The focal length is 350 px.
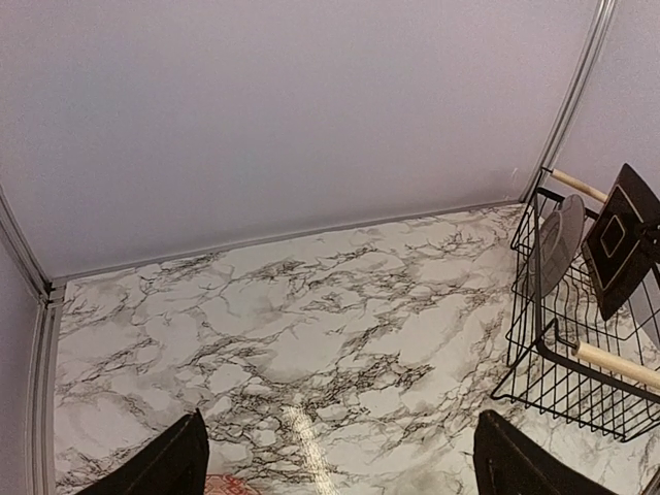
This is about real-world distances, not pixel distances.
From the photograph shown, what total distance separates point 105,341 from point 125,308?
0.066 m

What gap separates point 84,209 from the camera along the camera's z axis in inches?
17.96

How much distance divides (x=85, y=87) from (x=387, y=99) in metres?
0.468

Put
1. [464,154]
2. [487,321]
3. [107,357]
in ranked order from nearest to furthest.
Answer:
[107,357] → [487,321] → [464,154]

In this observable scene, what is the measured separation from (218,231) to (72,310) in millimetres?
295

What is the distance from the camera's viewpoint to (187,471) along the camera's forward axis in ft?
0.258

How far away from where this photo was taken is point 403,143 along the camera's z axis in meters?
0.622

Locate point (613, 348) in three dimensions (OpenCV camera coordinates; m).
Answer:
(0.557, 0.189, 0.531)

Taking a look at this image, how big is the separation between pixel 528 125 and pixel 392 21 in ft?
1.514

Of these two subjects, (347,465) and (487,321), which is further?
(487,321)

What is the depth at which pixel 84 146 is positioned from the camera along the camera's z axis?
1.296 ft

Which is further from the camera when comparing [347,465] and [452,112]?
[452,112]

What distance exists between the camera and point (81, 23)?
286 mm

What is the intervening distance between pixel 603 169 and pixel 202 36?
885 mm

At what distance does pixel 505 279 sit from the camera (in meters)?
0.636

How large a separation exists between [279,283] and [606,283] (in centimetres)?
52.3

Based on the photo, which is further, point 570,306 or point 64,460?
point 570,306

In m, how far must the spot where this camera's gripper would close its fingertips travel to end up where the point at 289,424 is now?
0.347

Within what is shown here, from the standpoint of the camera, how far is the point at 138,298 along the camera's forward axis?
0.497 meters

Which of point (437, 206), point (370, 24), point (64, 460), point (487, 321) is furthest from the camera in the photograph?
point (437, 206)

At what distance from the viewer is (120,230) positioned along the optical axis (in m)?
0.510

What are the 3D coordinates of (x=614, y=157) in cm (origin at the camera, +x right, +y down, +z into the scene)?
(66.6, -23.3, 63.0)

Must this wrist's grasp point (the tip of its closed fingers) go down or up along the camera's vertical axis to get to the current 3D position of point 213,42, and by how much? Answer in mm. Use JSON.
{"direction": "up", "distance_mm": 333}

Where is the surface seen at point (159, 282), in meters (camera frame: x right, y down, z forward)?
(-0.294, 0.046, 0.527)

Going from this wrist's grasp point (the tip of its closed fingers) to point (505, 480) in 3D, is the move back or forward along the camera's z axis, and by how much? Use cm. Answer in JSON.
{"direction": "back", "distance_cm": 2.1}

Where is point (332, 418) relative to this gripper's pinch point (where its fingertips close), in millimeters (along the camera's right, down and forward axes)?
(-6, 155, 316)

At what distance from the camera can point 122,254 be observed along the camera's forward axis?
53.9 centimetres
